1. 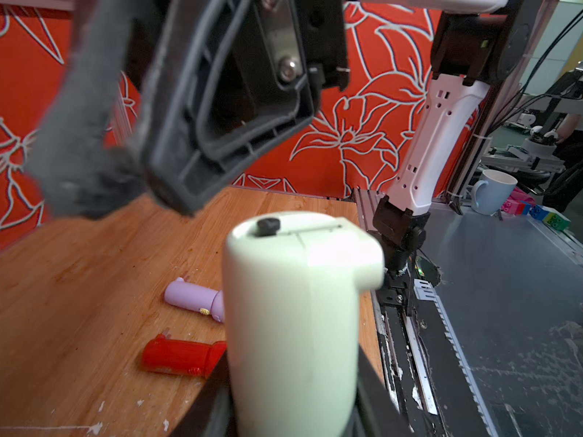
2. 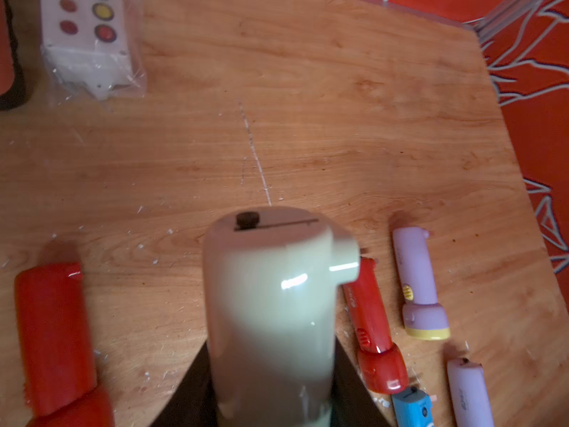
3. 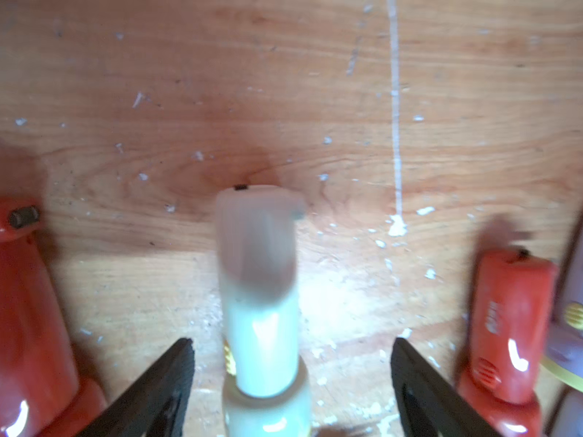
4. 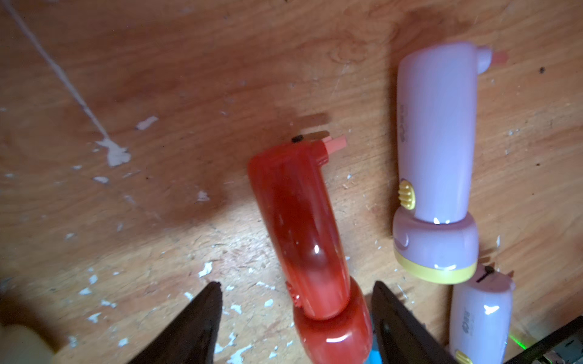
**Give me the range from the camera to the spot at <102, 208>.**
4.0 in.

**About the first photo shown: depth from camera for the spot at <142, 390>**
12.6 in.

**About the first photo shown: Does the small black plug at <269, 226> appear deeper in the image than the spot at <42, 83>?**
No.

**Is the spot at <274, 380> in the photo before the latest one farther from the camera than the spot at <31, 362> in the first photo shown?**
No.

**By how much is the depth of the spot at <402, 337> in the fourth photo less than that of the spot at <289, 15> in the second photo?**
10.4 in.

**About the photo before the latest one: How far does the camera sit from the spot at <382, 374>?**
7.1 in.

